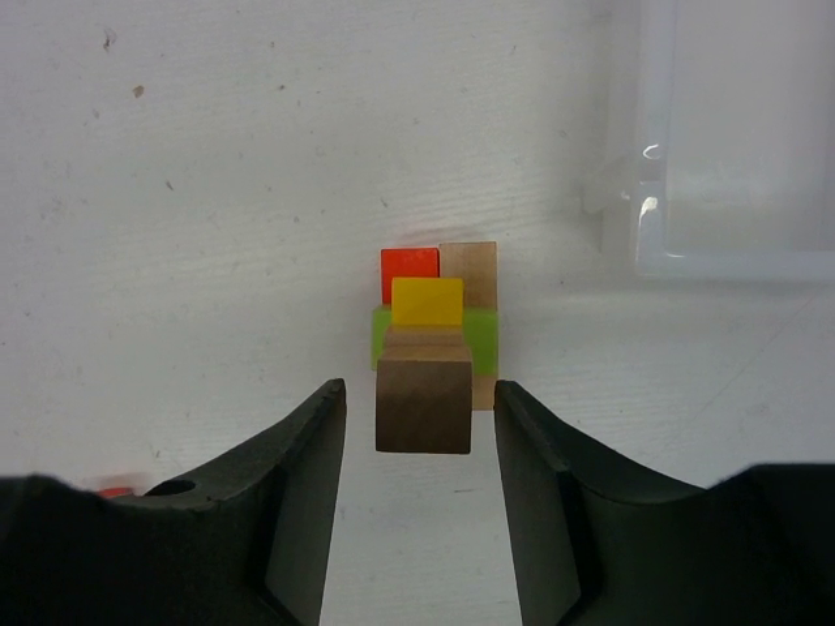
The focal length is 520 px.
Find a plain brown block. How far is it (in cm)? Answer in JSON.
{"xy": [424, 381], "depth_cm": 13.1}
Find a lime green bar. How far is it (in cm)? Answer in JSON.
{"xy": [479, 320], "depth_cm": 20.3}
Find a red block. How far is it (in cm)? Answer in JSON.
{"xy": [398, 261], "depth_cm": 22.4}
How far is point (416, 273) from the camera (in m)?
0.224
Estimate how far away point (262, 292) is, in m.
0.255
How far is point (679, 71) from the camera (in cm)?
23.3
